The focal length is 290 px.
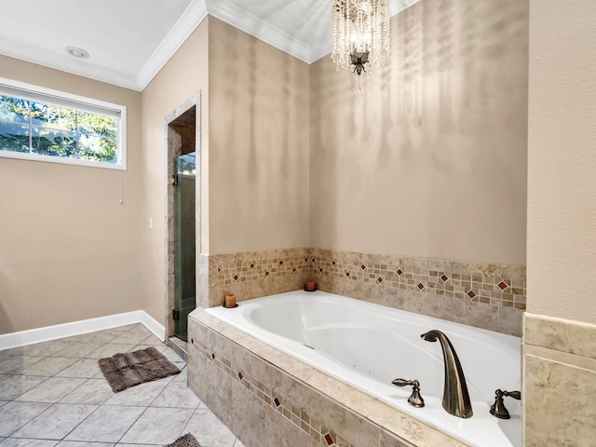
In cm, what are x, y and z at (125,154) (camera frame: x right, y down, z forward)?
(-198, -80, 333)

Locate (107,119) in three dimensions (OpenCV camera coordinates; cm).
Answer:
(-217, -118, 331)

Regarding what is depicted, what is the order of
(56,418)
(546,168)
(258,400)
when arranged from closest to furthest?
(546,168)
(258,400)
(56,418)

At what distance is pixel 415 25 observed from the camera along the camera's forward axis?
1955 mm

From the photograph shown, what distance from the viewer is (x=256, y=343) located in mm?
1552

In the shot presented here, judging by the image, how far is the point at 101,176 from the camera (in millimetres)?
3184

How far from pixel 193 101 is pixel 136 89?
5.40ft

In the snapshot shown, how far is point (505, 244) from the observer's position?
5.27 ft

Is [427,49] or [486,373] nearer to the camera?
[486,373]

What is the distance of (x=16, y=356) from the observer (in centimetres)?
256

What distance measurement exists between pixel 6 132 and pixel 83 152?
0.60 m

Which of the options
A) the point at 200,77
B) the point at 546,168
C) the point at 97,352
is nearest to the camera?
the point at 546,168

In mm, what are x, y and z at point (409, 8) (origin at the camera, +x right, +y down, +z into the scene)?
(762, -1470, 1989)

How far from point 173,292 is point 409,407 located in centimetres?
237

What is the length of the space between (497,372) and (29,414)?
8.83 feet

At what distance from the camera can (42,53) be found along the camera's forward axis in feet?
9.16

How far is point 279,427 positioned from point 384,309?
3.55 feet

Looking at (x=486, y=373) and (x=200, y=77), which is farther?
(x=200, y=77)

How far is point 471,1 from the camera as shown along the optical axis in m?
1.71

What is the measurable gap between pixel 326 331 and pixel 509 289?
3.90 ft

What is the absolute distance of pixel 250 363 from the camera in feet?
4.82

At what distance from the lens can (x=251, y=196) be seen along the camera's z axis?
2355 mm

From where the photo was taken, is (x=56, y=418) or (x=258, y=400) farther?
(x=56, y=418)
